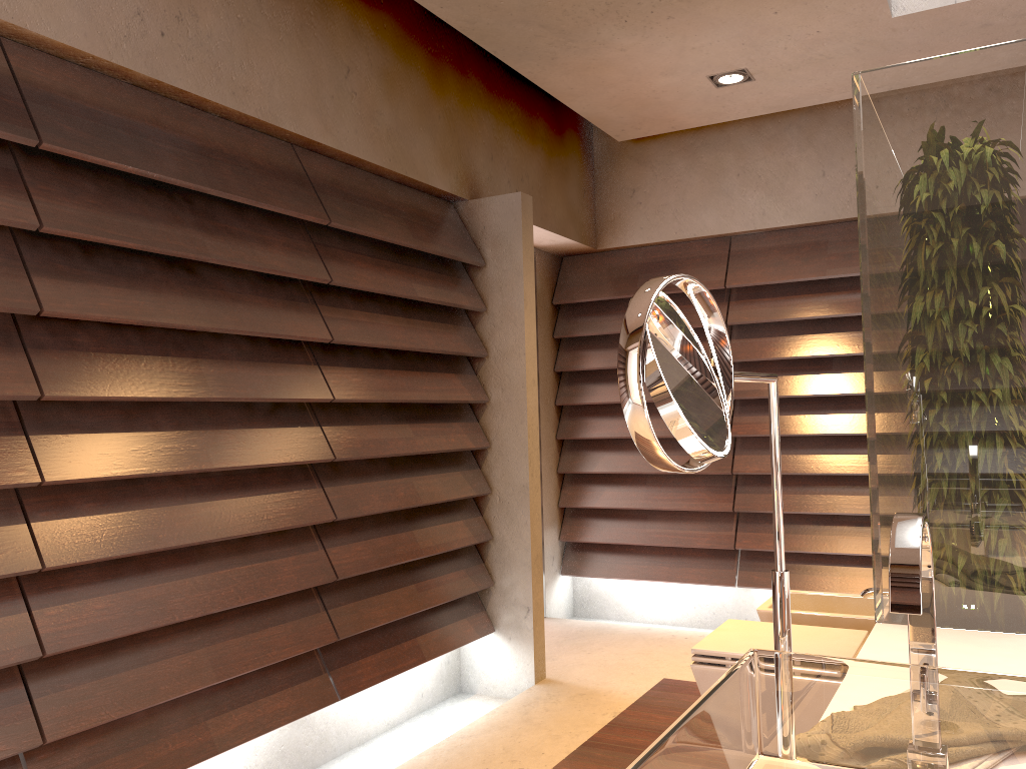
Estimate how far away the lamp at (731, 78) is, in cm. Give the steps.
Endpoints: (711, 82), (751, 74)
Physical size ≈ 17.5 cm
Size in the image = √((751 − 711)² + (82 − 74)²) = 41 px
Focal length ≈ 890 px
Depth = focal length × physical size / size in the image = 890 × 17.5 / 41 = 379.9 cm
